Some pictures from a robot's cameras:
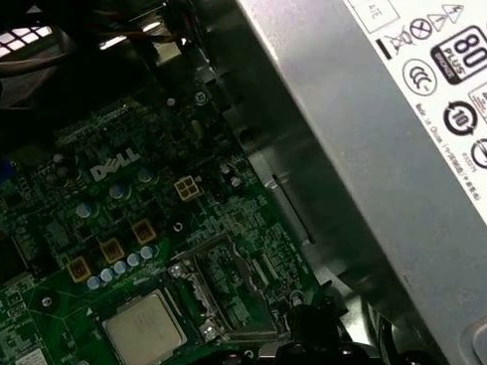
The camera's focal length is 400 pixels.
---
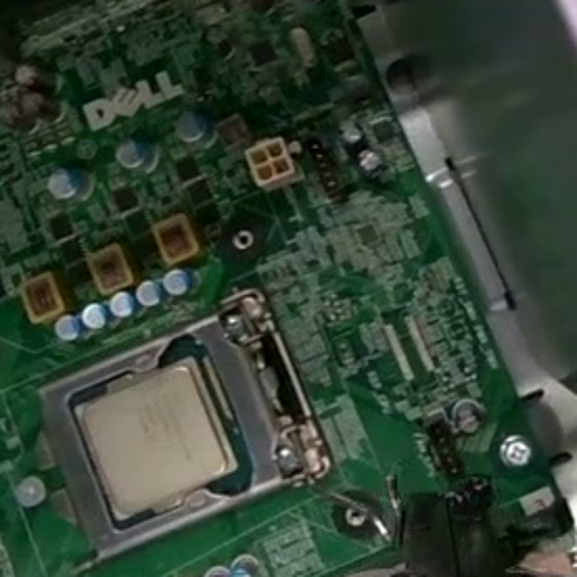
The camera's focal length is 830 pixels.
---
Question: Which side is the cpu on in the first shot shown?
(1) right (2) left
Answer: 2

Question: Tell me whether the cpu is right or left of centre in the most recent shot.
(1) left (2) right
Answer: 1

